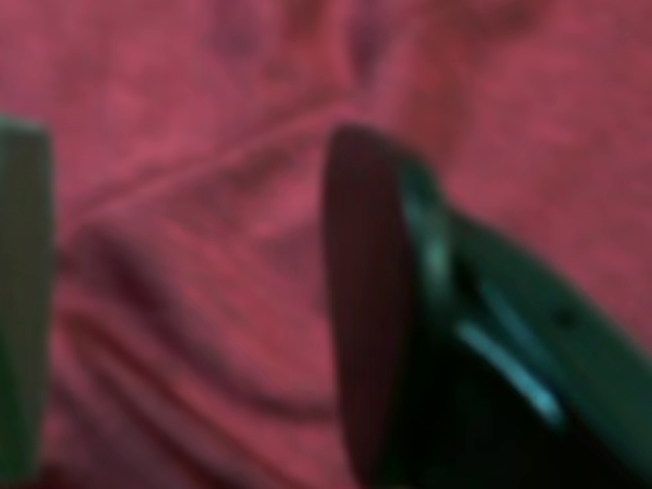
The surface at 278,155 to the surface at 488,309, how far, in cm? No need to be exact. approximately 10 cm
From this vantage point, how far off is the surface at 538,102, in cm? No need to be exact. approximately 17 cm
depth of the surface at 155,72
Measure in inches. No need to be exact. approximately 7 in
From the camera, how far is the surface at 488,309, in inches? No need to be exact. approximately 3 in
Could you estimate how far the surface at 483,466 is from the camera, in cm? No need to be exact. approximately 9 cm
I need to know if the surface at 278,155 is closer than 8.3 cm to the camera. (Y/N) N
